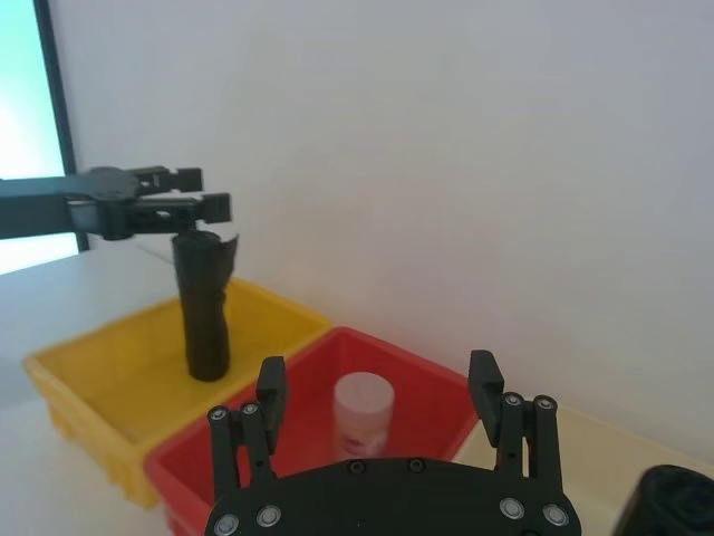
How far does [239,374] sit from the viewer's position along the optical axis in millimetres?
494

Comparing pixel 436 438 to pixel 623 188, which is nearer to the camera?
pixel 623 188

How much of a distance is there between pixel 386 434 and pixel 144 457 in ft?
0.613

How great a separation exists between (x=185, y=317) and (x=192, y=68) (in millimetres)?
348

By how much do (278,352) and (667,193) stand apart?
1.377 feet

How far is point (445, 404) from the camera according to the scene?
0.420 metres

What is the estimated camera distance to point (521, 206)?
0.401 meters

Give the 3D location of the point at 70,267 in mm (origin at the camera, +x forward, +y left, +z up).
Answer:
(695, 456, 0)

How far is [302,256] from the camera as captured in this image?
57.0cm

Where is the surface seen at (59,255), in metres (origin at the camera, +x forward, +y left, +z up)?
(0.889, 0.607, 0.025)

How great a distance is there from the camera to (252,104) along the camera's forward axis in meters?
0.544

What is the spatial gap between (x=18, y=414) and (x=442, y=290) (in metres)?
0.436

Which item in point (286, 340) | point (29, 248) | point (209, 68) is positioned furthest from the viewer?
point (29, 248)

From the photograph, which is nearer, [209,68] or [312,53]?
[312,53]

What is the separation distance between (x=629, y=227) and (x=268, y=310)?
38.0 cm

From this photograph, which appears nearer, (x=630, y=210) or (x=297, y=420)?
(x=630, y=210)

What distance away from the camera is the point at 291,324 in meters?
0.509

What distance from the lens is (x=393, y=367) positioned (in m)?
0.445

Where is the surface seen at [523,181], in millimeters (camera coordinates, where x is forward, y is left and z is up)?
(394, -149, 77)

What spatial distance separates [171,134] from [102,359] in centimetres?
35.5

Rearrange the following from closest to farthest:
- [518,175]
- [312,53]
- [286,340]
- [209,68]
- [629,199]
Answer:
1. [629,199]
2. [518,175]
3. [312,53]
4. [286,340]
5. [209,68]

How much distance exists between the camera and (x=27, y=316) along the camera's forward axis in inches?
22.26

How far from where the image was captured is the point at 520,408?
0.144 metres
